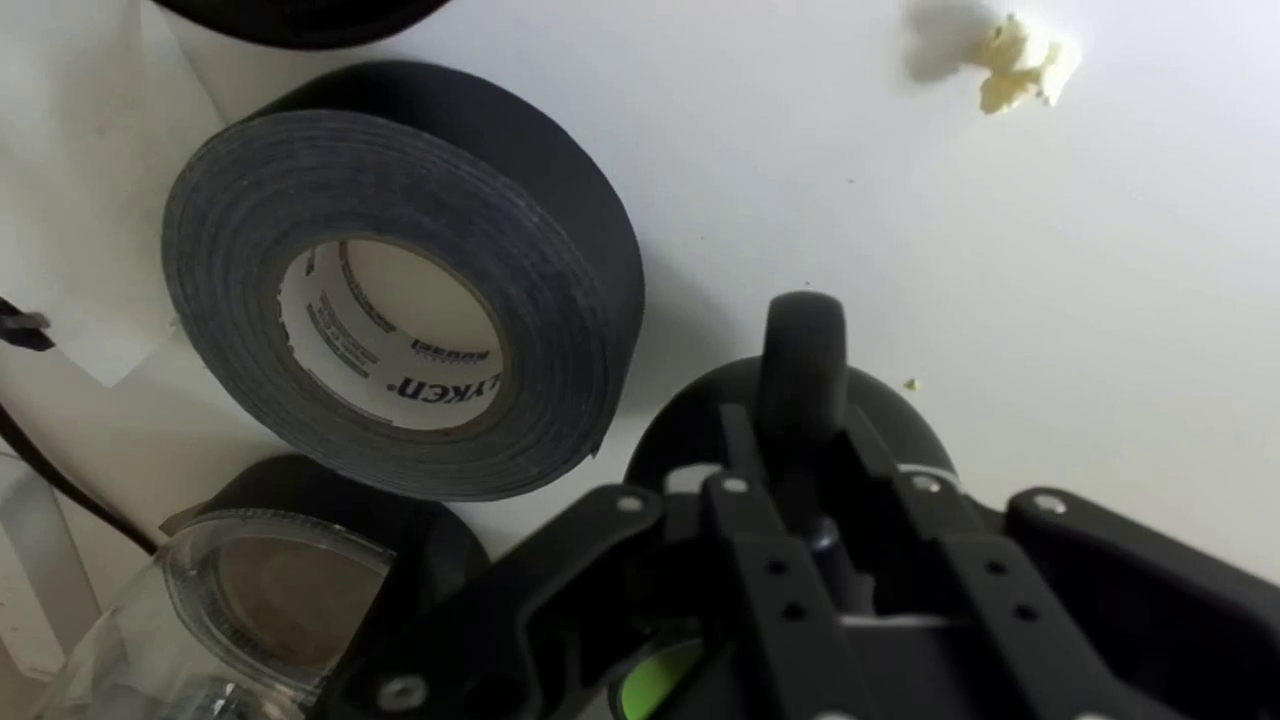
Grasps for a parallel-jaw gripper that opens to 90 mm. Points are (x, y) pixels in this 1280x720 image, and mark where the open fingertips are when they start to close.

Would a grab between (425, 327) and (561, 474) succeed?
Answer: Yes

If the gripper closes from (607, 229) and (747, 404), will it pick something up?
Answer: No

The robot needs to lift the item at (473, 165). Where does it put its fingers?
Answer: [[197, 126], [369, 249]]

